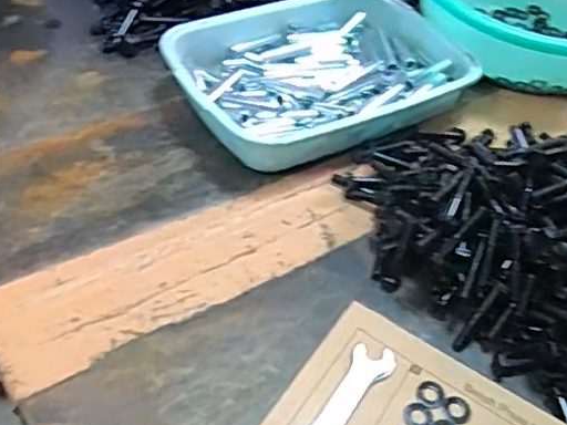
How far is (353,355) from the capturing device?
45.1 centimetres

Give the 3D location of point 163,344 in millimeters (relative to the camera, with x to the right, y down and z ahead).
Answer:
(-93, 102, 491)

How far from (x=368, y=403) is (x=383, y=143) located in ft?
1.077

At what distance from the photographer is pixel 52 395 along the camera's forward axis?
1.497 feet

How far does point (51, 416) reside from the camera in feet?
1.453

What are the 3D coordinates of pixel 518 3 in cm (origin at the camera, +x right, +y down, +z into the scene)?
(34.5, -30.6, 90.3)

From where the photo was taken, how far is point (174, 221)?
0.587 metres

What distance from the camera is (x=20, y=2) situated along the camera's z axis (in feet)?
3.024

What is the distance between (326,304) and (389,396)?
10.8 cm

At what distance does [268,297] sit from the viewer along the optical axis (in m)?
0.526

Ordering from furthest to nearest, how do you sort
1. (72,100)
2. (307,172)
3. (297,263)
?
1. (72,100)
2. (307,172)
3. (297,263)

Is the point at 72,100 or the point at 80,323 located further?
the point at 72,100

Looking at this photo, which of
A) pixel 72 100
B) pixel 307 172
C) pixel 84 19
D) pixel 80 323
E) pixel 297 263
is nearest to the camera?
pixel 80 323

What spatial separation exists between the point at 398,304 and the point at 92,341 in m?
0.247

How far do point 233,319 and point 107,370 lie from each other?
102 mm

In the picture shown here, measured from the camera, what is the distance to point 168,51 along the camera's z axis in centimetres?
67.9

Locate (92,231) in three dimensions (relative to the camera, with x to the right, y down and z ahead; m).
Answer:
(-0.173, 0.017, 0.574)

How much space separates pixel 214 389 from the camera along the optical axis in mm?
468

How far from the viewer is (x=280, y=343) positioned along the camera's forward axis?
496mm

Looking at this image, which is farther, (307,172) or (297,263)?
(307,172)

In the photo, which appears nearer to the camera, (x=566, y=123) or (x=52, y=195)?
(x=52, y=195)

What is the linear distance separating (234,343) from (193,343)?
0.104ft
